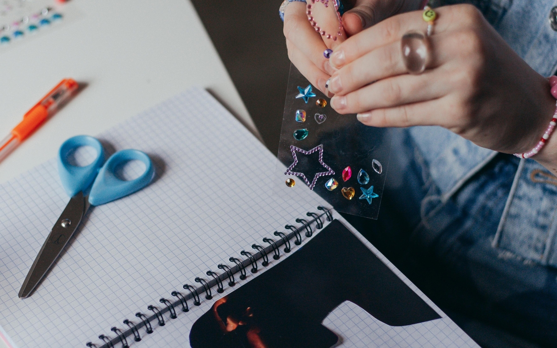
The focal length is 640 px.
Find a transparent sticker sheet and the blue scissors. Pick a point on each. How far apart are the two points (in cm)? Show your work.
Transparent sticker sheet: pixel (329, 152), depth ≈ 42.9 cm
Blue scissors: pixel (84, 196), depth ≈ 44.1 cm
Gap in the image plane ≈ 17.2 cm
Depth gap = 44.1 − 42.9 = 1.2 cm
Total distance = √(gap in the image plane² + depth gap²) = √(17.2² + 1.2²) = 17.2 cm
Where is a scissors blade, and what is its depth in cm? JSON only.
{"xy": [55, 242], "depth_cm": 41.6}
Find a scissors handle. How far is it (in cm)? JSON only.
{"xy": [116, 184], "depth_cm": 44.5}
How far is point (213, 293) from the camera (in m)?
0.398
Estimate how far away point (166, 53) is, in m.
0.539
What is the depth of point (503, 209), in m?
0.483
